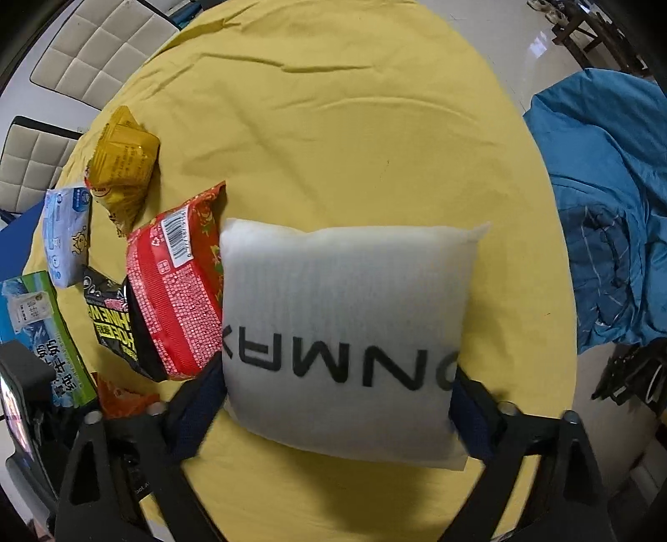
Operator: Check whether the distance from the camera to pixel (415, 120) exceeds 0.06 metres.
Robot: yes
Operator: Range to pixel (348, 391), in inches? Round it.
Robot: I'd estimate 3 inches.
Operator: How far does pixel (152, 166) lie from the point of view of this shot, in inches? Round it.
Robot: Approximately 5 inches.
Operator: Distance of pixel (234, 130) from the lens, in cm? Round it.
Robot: Estimated at 10 centimetres.
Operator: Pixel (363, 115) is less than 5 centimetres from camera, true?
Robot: no
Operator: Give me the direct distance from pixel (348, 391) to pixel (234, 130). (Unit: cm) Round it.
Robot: About 12 centimetres apart.
